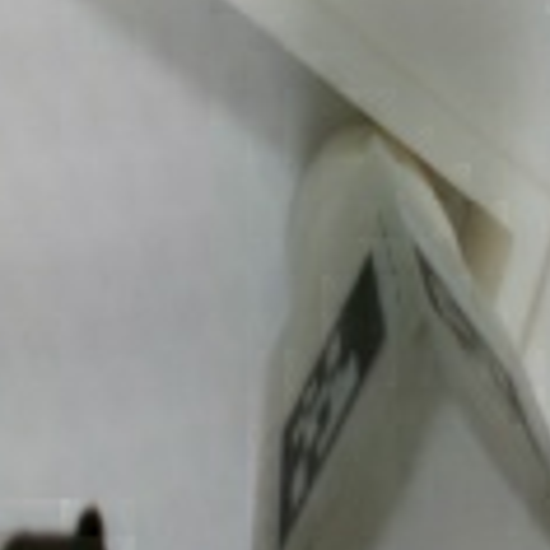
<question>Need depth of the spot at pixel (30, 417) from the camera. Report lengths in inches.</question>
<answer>Roughly 6.8in from the viewpoint.</answer>
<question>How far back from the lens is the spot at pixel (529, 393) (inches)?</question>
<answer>That's 4.5in.</answer>
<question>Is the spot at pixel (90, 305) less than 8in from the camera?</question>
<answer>yes</answer>
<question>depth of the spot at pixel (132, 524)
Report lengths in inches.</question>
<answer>Somewhere near 7.0in.</answer>
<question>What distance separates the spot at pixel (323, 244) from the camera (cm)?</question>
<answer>The depth is 11.4cm.</answer>
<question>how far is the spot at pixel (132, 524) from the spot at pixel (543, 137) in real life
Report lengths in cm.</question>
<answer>Roughly 10.5cm in a straight line.</answer>
